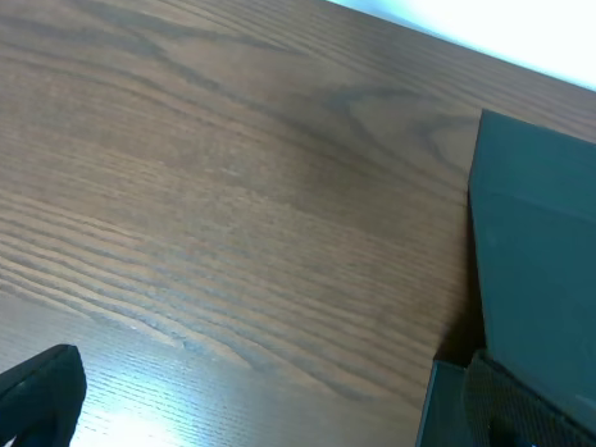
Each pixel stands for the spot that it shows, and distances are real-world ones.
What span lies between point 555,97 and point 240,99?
316mm

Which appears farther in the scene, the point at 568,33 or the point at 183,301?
the point at 568,33

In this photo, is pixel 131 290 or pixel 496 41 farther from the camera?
pixel 496 41

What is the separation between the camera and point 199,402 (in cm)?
33.4

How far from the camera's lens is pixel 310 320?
358 mm

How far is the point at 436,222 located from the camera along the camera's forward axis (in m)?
0.390

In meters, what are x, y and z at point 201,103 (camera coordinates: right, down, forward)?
(-0.089, -0.110, 0.376)

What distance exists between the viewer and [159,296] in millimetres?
343

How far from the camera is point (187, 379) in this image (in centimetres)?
33.6

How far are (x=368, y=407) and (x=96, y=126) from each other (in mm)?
340

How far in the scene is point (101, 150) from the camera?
0.355 m

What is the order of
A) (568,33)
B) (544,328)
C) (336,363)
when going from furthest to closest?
(568,33)
(336,363)
(544,328)

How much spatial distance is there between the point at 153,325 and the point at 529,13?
0.438 metres

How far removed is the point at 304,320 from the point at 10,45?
363mm

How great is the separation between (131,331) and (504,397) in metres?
0.314

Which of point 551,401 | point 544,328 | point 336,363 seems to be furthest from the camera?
point 336,363

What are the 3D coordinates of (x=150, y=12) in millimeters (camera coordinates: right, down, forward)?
(-140, -201, 384)

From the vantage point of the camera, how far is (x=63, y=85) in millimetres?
360

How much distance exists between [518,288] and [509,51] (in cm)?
25.0

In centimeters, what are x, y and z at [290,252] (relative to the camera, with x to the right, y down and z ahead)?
(-0.8, 2.6, 36.5)

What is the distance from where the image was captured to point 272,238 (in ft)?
1.198

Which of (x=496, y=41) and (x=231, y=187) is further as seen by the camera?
(x=496, y=41)

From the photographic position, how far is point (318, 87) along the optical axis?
39.6cm
